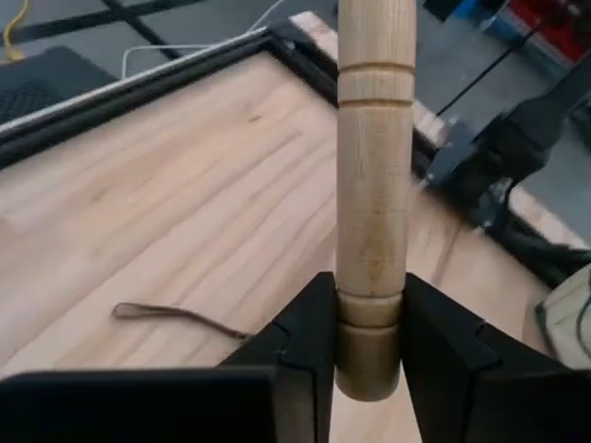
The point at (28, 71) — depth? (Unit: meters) Close to 0.614 m.
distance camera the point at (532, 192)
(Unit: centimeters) I'd say 246.5 cm.
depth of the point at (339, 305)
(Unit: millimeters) It's roughly 92 mm from the lens.
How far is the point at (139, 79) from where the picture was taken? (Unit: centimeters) Its depth is about 45.5 cm.
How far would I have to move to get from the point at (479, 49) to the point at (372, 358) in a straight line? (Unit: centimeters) Best guess: 400.4 cm.
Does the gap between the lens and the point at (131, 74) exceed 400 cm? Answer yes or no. No
